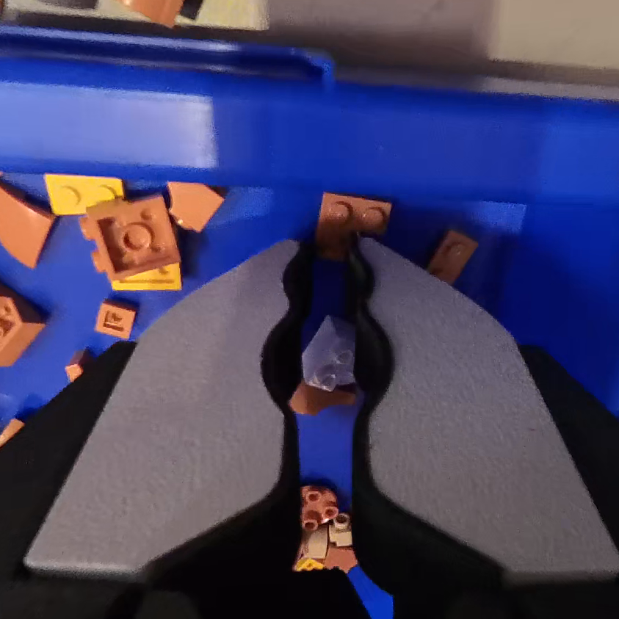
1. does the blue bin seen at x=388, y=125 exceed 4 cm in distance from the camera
yes
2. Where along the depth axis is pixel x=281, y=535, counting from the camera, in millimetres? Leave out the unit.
73
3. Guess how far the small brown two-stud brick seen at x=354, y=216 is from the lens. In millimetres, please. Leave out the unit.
135
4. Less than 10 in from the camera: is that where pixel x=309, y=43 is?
yes
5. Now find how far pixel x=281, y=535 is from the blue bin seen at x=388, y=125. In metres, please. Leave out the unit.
0.057
